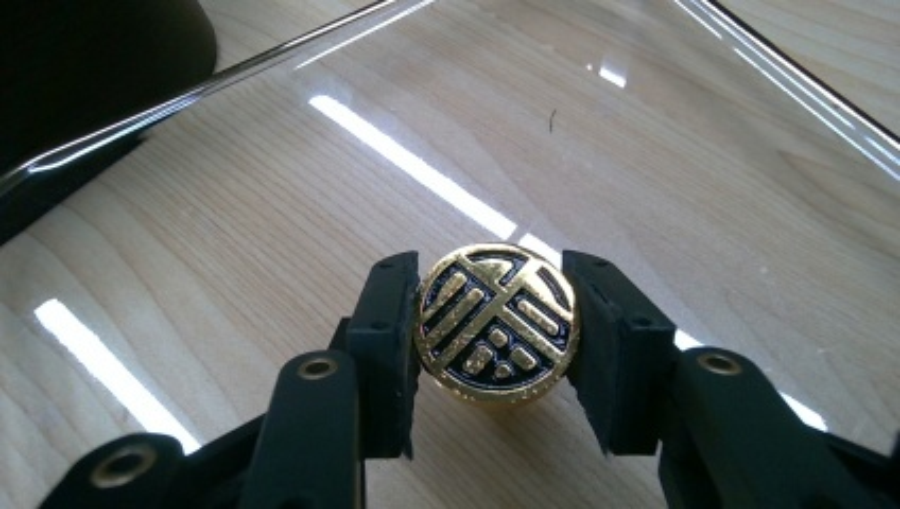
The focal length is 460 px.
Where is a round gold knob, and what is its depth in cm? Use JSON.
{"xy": [495, 334], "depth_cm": 8.7}
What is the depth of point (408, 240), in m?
0.146
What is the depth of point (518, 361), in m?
0.085
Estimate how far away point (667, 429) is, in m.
0.073
